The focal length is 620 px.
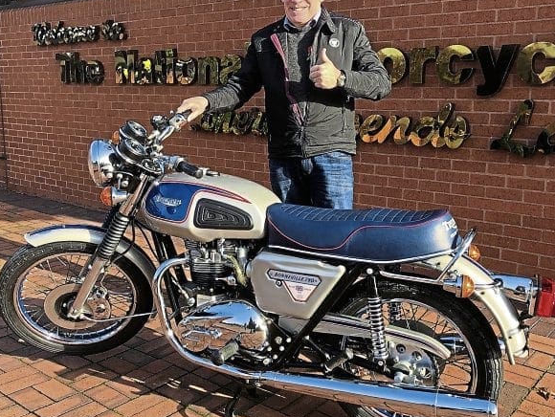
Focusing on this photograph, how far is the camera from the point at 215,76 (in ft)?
19.5

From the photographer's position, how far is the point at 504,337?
7.87 ft

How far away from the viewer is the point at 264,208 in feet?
8.87

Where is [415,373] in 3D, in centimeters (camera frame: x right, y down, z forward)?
(57, 68, 257)

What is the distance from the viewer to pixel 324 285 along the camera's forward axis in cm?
252

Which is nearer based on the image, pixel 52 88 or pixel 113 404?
pixel 113 404

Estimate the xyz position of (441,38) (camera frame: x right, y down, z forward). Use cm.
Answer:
(118, -122, 442)

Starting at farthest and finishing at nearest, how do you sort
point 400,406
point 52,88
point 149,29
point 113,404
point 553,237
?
point 52,88, point 149,29, point 553,237, point 113,404, point 400,406

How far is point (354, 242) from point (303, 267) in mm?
246

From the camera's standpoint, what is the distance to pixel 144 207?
2896mm

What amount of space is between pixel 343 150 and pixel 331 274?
0.85m

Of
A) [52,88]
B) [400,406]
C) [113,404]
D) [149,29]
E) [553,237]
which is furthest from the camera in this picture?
[52,88]

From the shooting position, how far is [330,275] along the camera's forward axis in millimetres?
2501

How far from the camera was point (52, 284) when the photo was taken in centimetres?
342

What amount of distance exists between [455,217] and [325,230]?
7.67 ft

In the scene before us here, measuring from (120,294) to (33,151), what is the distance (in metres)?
5.48

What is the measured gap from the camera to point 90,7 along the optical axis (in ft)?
23.2

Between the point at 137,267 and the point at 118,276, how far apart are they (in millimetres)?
114

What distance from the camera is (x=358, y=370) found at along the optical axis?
268 centimetres

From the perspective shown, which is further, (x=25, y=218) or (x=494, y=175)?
(x=25, y=218)

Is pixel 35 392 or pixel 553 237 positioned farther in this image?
pixel 553 237

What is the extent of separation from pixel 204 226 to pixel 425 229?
948 millimetres

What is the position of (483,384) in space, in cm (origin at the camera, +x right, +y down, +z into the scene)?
(82, 70, 245)
